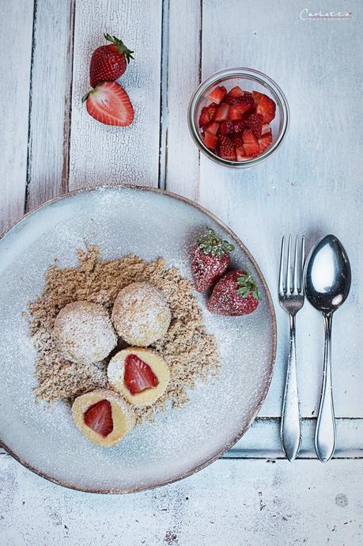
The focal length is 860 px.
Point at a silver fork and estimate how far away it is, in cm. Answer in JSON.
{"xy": [291, 306], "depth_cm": 76.0}
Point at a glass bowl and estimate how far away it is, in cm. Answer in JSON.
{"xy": [245, 85], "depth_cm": 77.1}
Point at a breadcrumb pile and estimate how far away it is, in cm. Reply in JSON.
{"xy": [103, 290], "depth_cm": 74.0}
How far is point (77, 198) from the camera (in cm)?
73.7
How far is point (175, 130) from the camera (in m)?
0.778
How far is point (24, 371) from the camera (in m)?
0.742
